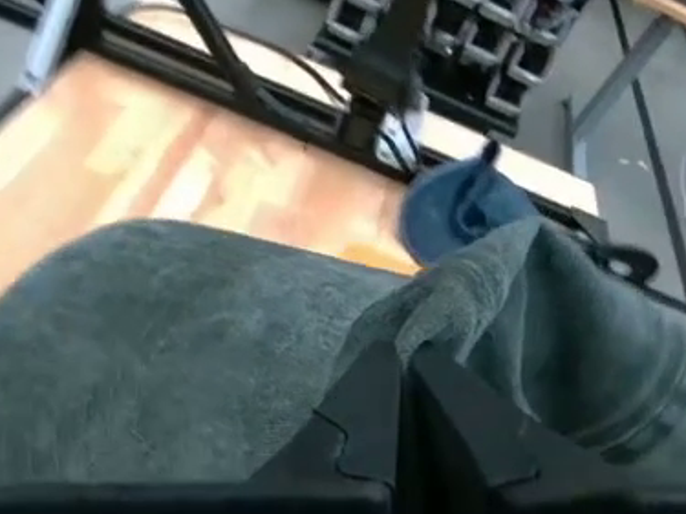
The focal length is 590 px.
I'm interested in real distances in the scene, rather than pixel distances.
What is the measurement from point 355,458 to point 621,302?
0.112 metres

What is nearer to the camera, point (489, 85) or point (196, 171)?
point (196, 171)

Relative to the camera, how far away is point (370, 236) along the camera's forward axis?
2.334ft

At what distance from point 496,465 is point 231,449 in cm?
6.0

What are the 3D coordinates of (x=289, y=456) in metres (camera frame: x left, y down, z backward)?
(0.006, 0.022, -0.064)

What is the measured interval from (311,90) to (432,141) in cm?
19.0

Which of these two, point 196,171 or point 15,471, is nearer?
point 15,471

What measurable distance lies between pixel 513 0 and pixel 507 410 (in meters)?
2.458

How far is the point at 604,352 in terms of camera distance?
0.148 metres

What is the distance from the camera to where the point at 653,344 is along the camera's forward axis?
15.1 cm

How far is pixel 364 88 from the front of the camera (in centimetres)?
71.5

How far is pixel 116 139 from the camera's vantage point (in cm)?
67.1

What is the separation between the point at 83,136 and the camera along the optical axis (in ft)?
2.158

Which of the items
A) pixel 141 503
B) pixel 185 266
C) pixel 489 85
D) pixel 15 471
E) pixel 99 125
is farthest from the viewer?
pixel 489 85

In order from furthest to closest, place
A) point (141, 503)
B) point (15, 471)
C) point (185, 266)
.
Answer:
1. point (185, 266)
2. point (15, 471)
3. point (141, 503)

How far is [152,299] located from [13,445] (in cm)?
3.9

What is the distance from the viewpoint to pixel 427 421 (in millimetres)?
84

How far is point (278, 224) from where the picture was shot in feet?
2.215

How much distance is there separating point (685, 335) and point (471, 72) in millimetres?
2443

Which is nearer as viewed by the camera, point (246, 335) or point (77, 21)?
point (246, 335)

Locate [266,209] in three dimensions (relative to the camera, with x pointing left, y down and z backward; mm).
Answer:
(89, -55, -683)

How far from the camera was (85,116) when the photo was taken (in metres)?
0.679

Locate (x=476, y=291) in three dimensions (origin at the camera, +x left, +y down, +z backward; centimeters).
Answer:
(-2.7, 0.7, -12.2)
